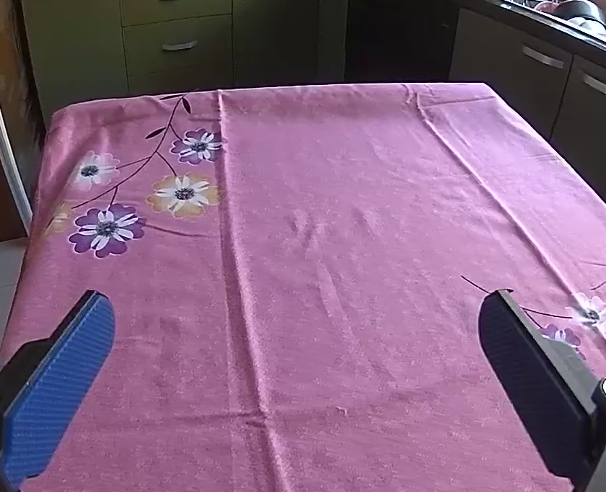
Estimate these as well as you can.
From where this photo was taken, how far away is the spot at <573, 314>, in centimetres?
31.8
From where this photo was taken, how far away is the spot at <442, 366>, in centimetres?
28.9
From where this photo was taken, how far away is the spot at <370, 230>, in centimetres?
39.1
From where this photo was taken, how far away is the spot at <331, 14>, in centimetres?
166.5
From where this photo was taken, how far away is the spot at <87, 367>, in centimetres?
9.9
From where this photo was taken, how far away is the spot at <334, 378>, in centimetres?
28.1
